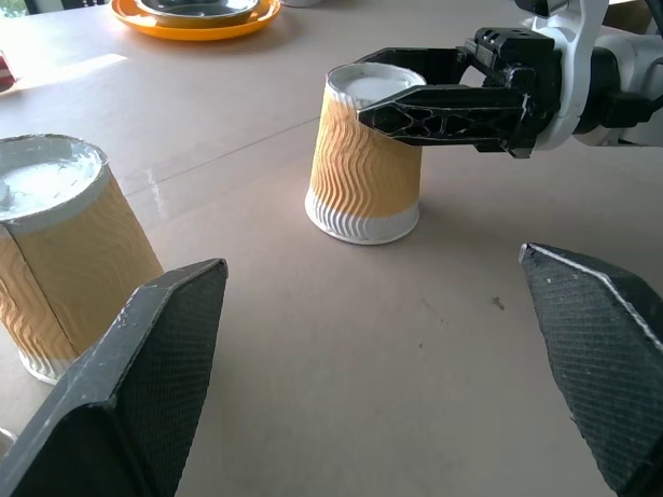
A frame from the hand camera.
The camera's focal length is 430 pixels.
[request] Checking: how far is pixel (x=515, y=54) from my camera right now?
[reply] 20.7 centimetres
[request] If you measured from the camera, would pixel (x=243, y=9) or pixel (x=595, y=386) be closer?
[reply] pixel (x=595, y=386)
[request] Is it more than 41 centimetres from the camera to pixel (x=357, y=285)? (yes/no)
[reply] no
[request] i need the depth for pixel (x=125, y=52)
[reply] 46.9 centimetres
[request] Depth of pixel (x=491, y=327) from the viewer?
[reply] 22.1 centimetres
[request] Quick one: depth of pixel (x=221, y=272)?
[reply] 9.9 centimetres
